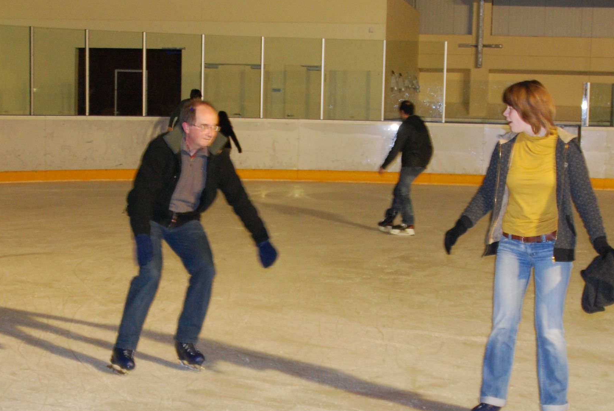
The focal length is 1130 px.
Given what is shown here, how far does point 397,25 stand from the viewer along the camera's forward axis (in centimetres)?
2469

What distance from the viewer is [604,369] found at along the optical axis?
586 cm

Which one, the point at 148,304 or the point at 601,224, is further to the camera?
the point at 148,304

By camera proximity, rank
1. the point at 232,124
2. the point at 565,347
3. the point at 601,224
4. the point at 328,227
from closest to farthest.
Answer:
the point at 601,224 < the point at 565,347 < the point at 328,227 < the point at 232,124

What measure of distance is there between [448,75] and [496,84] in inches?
184

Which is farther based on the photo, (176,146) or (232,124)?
(232,124)

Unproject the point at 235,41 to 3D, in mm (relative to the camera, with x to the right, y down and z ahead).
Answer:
(-1271, -2904, 20146)

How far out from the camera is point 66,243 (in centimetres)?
1021

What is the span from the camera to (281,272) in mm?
8912

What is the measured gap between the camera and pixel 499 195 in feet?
15.3

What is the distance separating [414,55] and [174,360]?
19.9m

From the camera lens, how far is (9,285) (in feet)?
26.1

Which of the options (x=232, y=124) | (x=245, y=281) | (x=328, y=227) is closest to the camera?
(x=245, y=281)

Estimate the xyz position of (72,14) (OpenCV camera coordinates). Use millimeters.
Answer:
(-4888, -3969, 23686)

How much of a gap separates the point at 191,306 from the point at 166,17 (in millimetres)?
18485

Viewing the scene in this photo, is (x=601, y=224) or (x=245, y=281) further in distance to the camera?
(x=245, y=281)

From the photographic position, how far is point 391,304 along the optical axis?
763 centimetres

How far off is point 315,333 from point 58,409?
2108 millimetres

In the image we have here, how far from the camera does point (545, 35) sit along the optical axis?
96.8 ft

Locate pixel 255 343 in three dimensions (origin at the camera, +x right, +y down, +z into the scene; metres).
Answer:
(-0.29, 0.78, 6.33)

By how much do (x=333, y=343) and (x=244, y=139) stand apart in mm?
13743

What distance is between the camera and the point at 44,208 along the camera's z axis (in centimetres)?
1334

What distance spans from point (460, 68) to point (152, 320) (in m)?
23.7
